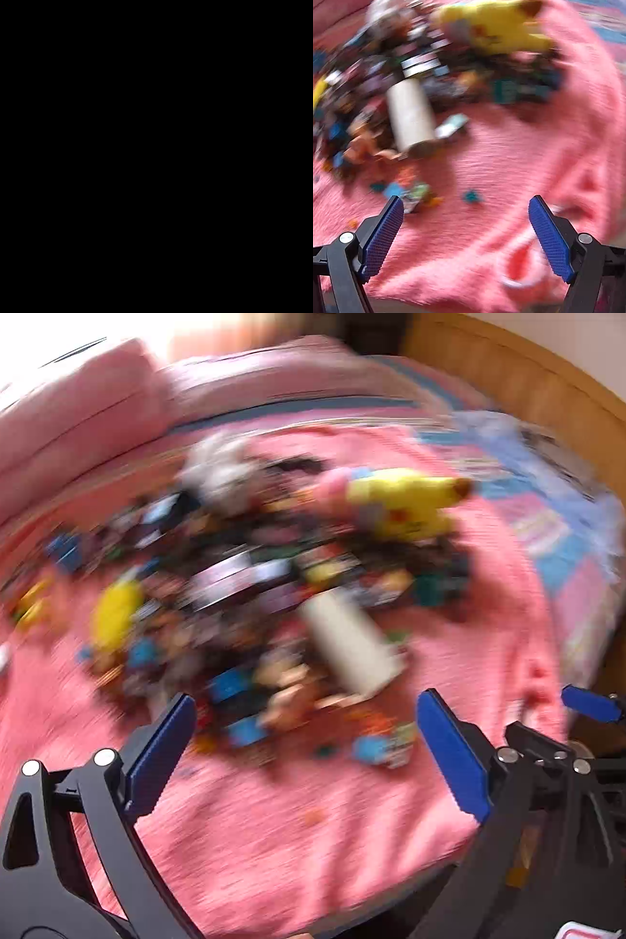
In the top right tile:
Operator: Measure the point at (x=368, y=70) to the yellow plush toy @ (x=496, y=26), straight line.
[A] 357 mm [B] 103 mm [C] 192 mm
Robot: C
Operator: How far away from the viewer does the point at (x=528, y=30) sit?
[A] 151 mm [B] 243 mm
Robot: B
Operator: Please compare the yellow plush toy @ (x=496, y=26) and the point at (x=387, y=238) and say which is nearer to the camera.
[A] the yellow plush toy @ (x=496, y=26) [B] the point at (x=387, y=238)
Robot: B
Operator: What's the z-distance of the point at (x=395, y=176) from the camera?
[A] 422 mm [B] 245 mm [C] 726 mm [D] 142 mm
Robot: B
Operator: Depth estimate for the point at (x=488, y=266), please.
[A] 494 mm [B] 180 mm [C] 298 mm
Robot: B
